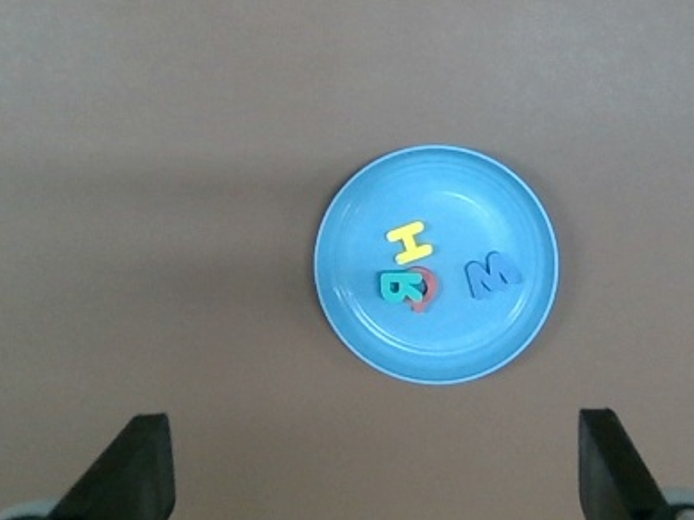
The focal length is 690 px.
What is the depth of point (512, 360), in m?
0.587
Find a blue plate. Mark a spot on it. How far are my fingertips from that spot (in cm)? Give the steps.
Where the fingertips would meet: at (376, 420), depth ≈ 16.4 cm
Blue plate: at (437, 247), depth ≈ 57.6 cm
Forward = object depth − fingertip depth = 57.6 − 16.4 = 41.2 cm
Right of the fingertips ≈ 2.3 cm
Down from the fingertips ≈ 0.5 cm
Total distance = √(forward² + right² + down²) = √(41.2² + 2.3² + 0.5²) = 41.3 cm
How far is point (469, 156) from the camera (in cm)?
55.6
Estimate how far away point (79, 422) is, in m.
0.612
